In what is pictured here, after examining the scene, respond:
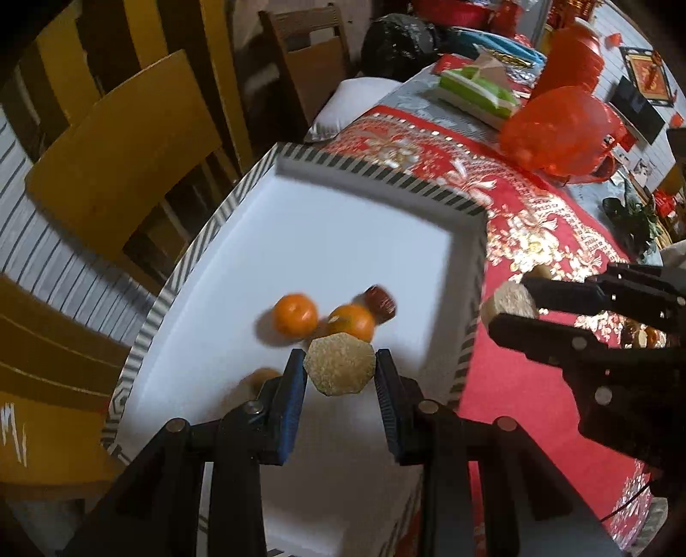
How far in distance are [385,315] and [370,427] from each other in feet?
0.274

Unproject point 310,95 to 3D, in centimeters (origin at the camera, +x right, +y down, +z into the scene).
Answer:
(-8.9, -55.7, 60.9)

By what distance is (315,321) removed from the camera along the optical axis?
182 millimetres

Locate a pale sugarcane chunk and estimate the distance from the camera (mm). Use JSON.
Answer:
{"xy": [339, 366], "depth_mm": 109}

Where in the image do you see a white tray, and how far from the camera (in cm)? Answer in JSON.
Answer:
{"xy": [326, 240], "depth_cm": 23.2}

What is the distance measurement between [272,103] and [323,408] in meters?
0.820

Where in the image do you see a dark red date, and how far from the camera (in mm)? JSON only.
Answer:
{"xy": [381, 301], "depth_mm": 193}

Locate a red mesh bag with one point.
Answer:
[557, 128]

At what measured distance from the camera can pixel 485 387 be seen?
182 millimetres

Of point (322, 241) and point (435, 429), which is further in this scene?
point (322, 241)

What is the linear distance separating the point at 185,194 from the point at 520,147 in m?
0.760

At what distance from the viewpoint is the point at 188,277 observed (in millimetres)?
193

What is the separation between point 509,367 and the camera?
18.8 cm

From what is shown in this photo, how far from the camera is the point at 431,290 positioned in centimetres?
21.5

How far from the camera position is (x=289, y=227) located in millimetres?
238

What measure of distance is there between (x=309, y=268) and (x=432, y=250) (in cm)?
11.4

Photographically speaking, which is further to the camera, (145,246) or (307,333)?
(145,246)

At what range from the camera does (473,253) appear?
8.59 inches

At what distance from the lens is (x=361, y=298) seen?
0.686 ft

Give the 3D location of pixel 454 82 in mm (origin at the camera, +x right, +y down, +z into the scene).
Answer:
(211, -382, 342)

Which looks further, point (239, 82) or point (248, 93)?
point (248, 93)

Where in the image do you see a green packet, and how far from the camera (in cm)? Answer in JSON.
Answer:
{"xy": [476, 88], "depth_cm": 32.5}
